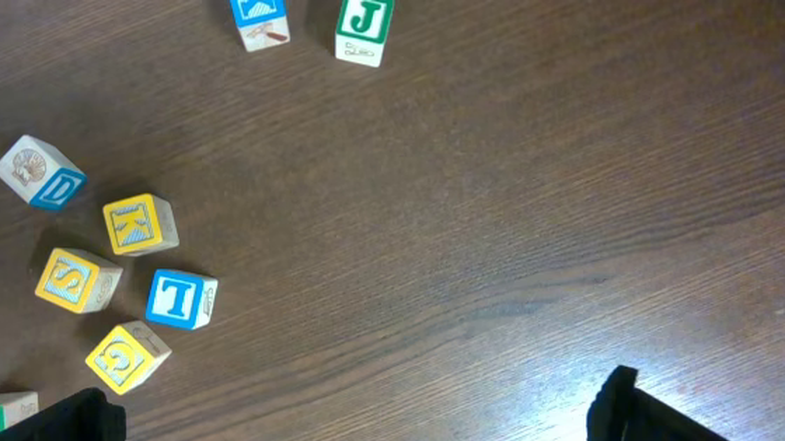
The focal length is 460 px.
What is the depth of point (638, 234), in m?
0.296
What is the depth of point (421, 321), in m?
0.294
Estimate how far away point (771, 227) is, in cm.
29.5
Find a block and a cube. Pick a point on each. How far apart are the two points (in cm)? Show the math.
Block: at (35, 170), depth ≈ 26.9 cm
Cube: at (79, 279), depth ≈ 26.6 cm
Offset in the image plane ≈ 7.1 cm
Depth offset = 26.9 − 26.6 = 0.3 cm
Straight-line distance = √(offset in the image plane² + depth offset²) = √(7.1² + 0.3²) = 7.1 cm
